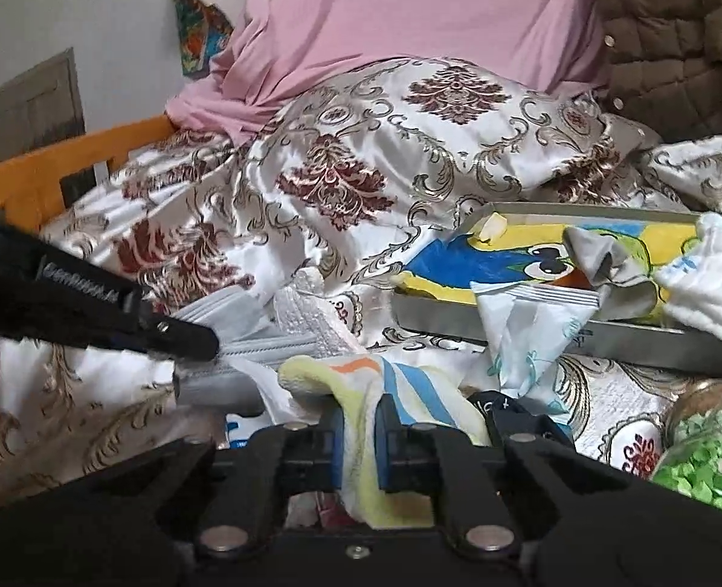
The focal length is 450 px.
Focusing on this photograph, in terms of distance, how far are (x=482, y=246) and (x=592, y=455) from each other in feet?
1.070

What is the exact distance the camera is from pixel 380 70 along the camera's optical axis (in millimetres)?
810

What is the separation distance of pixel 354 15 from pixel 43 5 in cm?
132.2

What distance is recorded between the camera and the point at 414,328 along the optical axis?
410 millimetres

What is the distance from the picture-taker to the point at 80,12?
115.5cm

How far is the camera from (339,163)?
2.103 feet

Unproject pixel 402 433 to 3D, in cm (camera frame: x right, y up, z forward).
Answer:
(1.0, -3.3, 10.2)

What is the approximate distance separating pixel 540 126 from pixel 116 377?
0.668m

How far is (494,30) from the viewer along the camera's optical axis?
3.109 ft

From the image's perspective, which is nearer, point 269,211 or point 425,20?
point 269,211

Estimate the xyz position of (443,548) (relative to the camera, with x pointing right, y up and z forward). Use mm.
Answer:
(11, -35, 54)

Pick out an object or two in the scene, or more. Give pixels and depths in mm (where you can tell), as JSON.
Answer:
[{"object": "metal tray", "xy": [604, 337], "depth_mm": 307}, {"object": "crinkled white packet", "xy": [526, 327]}, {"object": "striped sock", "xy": [363, 382], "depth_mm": 137}]

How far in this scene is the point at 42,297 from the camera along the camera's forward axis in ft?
0.449

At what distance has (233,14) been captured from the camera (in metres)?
1.061

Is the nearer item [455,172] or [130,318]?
[130,318]

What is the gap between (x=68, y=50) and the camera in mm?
1232

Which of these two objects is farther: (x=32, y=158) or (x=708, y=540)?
(x=32, y=158)

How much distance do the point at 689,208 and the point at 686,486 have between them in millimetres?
531
